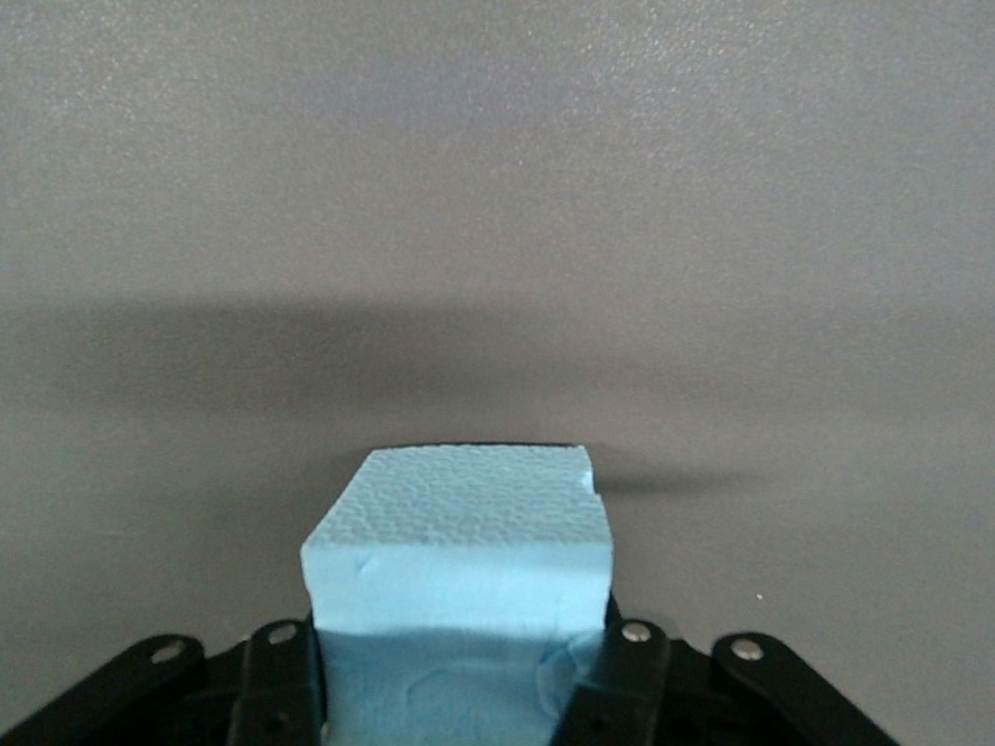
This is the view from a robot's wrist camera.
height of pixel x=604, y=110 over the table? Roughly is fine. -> About 0.00 m
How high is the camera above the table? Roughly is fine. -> About 0.16 m
